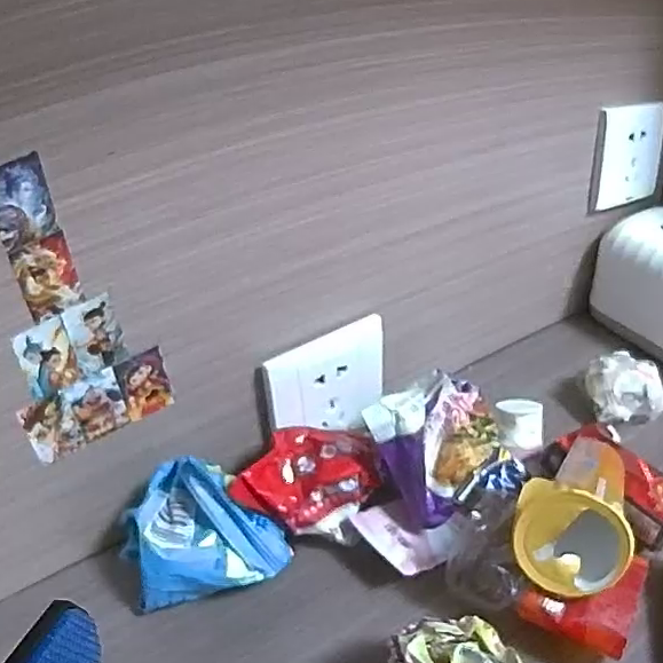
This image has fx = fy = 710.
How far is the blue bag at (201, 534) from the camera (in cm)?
37.3
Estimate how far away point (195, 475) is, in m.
0.356
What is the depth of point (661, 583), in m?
0.382
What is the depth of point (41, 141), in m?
0.268
